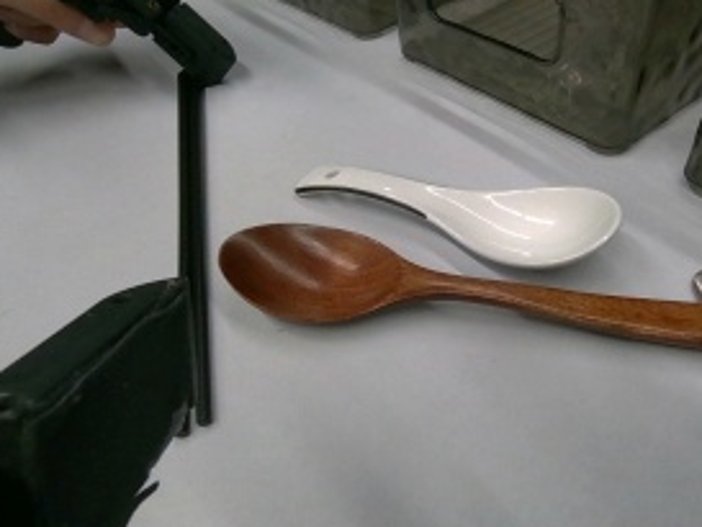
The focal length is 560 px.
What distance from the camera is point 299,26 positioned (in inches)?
14.61

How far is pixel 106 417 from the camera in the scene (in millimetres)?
66

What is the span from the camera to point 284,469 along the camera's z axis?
0.162 meters

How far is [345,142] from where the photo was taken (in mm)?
270

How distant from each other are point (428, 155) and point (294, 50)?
0.476ft

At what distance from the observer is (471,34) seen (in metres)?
0.260

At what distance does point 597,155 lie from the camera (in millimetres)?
231

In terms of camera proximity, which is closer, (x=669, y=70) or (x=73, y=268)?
(x=669, y=70)

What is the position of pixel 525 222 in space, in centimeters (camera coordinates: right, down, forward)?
(6.3, -1.5, 19.4)

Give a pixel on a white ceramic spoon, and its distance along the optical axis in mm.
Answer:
(487, 219), 200 mm

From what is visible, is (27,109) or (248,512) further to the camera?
(27,109)

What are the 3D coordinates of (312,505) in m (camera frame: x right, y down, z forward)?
(-0.010, 0.065, 0.154)

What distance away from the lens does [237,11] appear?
405 millimetres

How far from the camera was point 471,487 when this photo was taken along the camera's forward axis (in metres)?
0.148

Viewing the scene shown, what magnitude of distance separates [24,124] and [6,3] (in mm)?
68

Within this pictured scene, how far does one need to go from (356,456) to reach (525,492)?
4.8 centimetres

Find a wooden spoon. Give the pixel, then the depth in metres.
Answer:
[374,276], 0.190 metres

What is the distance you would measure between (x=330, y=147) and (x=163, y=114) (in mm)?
110

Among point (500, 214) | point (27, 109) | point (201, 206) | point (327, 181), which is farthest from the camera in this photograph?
point (27, 109)
